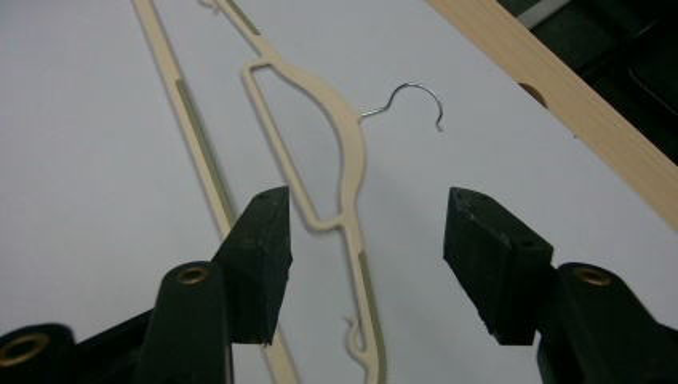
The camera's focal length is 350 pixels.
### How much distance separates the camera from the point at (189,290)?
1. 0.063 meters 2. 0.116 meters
1.

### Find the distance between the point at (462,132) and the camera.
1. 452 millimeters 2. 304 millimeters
2.

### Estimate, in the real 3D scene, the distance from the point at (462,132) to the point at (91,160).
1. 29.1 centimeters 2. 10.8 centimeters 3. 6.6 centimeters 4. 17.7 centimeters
1.

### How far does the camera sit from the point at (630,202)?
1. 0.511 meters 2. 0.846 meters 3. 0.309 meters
3.

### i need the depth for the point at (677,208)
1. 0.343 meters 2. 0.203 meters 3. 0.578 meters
1.

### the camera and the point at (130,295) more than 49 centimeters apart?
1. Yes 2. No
2.

